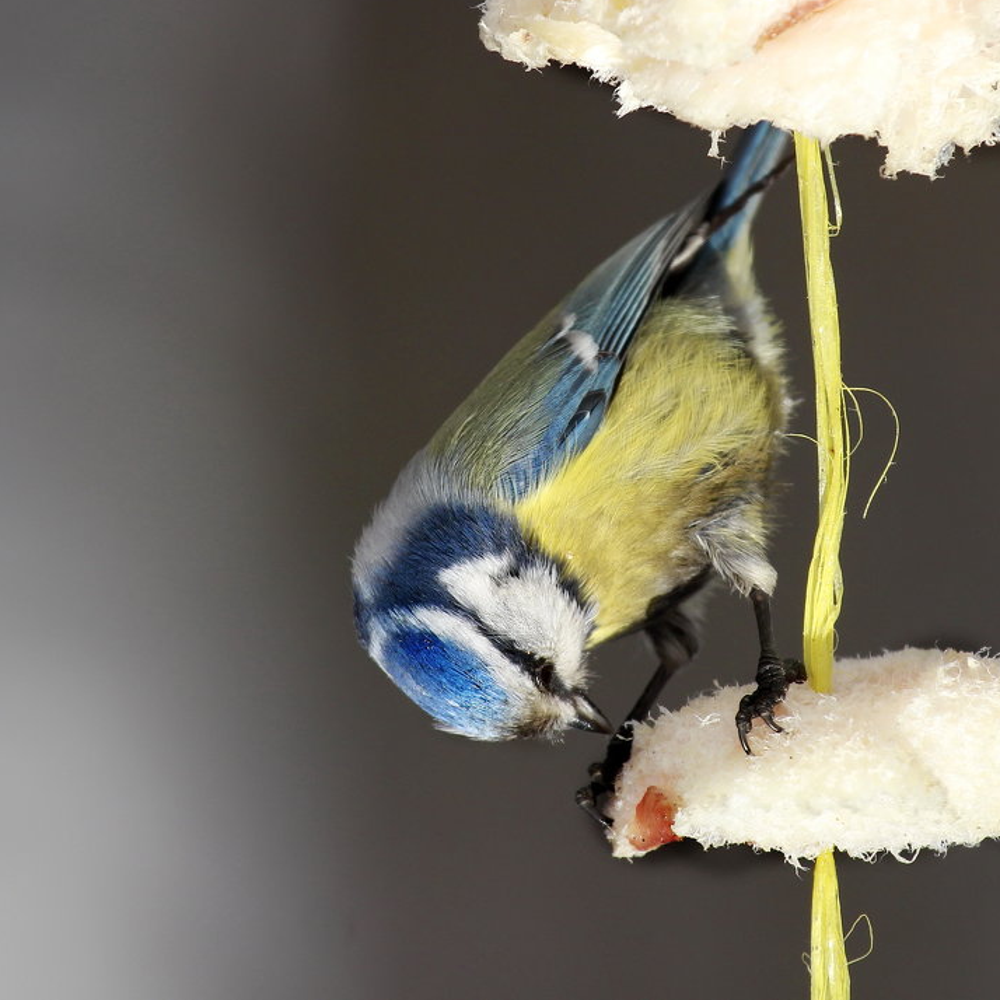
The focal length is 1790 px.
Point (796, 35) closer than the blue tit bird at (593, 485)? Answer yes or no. Yes
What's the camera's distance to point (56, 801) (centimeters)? Estimated at 33 centimeters.
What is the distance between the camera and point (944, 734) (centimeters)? About 17 centimeters from the camera.
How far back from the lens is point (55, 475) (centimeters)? I'd estimate 33 centimeters.
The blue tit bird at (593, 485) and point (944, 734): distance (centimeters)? Roughly 8 centimeters in a straight line.
